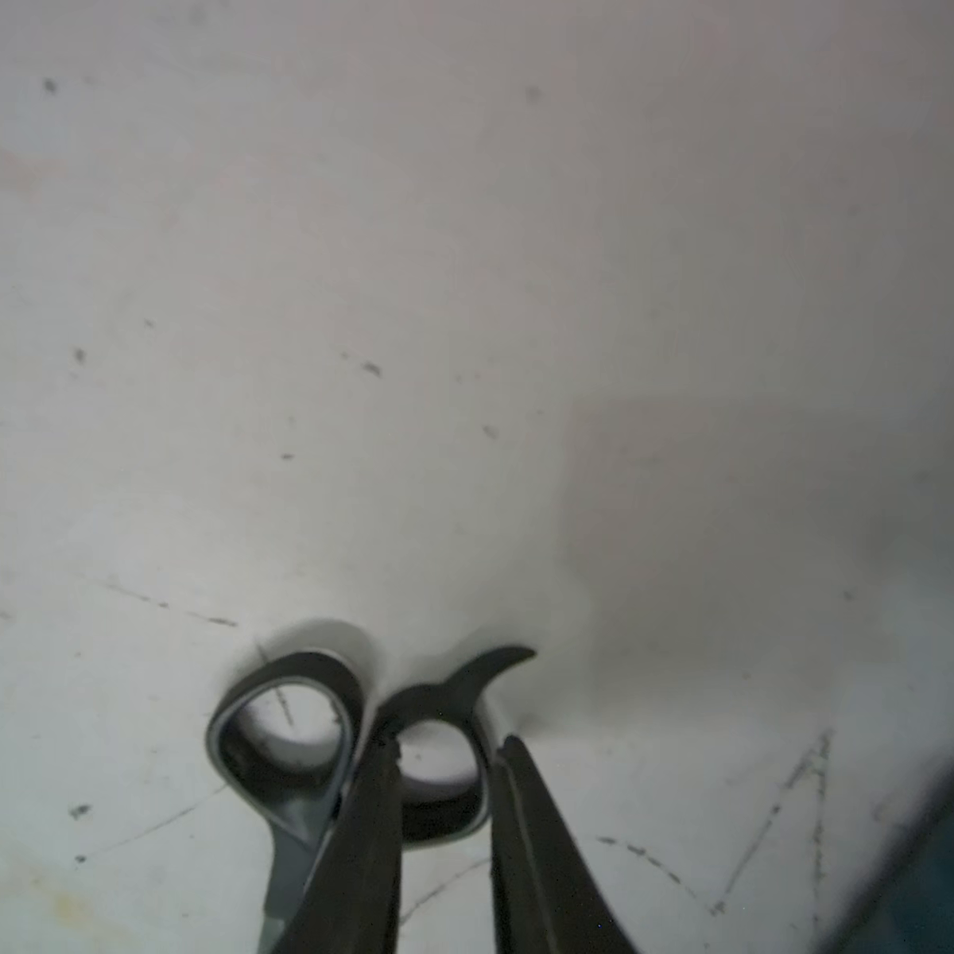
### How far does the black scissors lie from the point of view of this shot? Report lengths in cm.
10.5cm

